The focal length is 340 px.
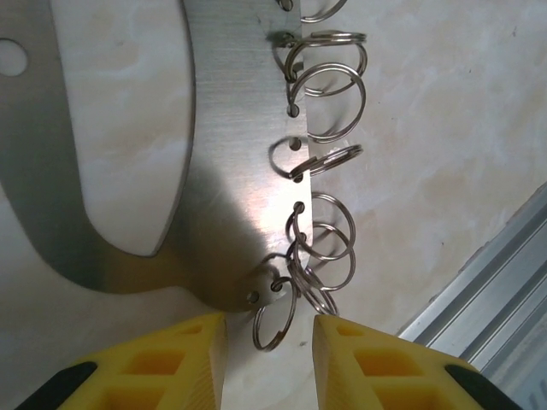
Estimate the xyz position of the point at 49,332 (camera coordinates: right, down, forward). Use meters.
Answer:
(-0.058, 0.033, 0.088)

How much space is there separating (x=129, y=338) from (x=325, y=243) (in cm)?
6.9

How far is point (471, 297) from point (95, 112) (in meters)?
0.171

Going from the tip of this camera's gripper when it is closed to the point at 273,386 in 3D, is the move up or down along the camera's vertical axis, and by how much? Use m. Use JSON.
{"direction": "down", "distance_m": 0.030}

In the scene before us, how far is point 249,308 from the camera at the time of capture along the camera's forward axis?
0.110 m

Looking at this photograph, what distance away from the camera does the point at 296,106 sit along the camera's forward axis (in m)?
0.106

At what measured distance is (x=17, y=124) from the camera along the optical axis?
7.9 centimetres

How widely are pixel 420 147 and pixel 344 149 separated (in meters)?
0.036

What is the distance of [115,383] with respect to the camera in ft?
0.194

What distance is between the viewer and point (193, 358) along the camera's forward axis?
67 mm

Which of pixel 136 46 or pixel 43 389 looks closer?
pixel 43 389

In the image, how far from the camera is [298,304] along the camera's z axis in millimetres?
118

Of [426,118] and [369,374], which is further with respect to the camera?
[426,118]

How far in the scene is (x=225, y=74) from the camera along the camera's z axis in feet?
0.316

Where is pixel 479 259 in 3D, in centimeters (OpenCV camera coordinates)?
(9.8, 2.4, 15.4)

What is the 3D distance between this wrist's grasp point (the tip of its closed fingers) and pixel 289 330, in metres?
0.027

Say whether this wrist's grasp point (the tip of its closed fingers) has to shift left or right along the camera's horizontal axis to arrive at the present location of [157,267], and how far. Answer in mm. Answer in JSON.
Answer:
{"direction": "left", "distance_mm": 33}

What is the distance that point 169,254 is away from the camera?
3.85 inches

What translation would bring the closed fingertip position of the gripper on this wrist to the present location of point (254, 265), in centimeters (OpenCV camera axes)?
(-0.5, -1.6, 1.5)

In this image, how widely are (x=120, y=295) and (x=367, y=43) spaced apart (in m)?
0.112

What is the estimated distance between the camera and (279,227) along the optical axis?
0.110 m

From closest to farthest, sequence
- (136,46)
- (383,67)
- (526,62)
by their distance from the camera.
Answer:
1. (136,46)
2. (383,67)
3. (526,62)

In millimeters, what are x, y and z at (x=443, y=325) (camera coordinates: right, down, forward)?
(80, 54, 152)

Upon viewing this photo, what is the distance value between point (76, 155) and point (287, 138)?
6.0 cm

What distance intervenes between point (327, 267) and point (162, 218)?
6.0cm

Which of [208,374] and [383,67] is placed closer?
[208,374]

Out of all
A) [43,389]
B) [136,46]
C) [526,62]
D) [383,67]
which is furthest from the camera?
[526,62]
